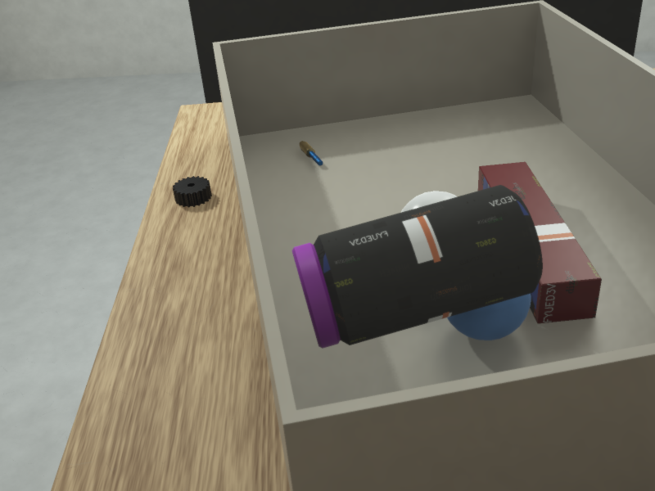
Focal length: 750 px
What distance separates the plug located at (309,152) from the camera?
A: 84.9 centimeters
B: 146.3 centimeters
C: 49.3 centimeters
A
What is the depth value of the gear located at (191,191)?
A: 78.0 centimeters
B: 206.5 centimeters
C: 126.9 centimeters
A
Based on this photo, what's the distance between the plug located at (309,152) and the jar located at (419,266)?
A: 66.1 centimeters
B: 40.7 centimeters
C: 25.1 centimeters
B
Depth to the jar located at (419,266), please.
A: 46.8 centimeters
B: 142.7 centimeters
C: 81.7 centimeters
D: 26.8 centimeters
A
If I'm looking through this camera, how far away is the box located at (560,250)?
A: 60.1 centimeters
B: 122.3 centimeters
A
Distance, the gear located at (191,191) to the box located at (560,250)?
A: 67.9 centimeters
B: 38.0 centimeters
B
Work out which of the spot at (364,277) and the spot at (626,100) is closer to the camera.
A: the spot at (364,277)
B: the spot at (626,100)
A
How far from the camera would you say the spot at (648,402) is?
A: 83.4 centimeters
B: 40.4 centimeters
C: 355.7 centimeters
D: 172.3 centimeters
B
